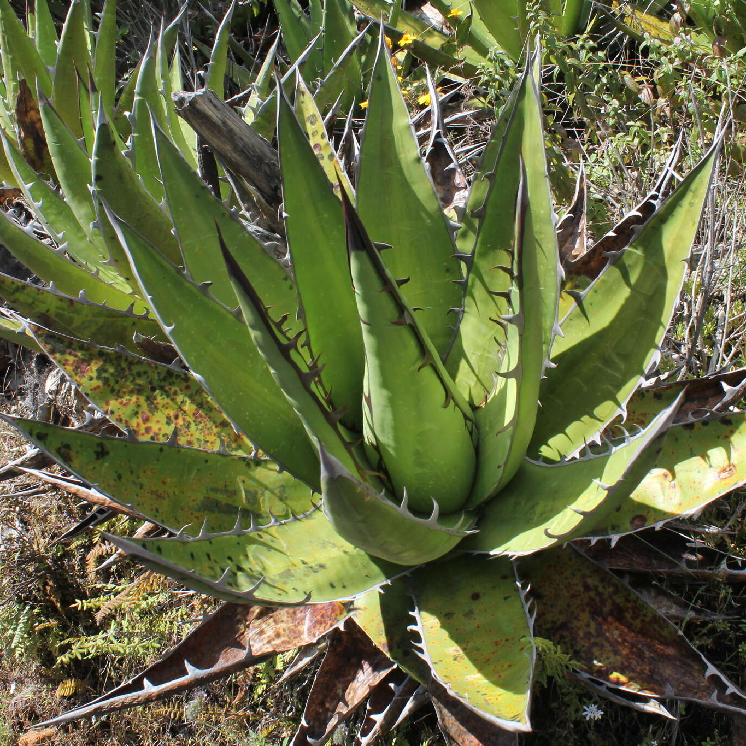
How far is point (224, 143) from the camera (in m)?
1.85
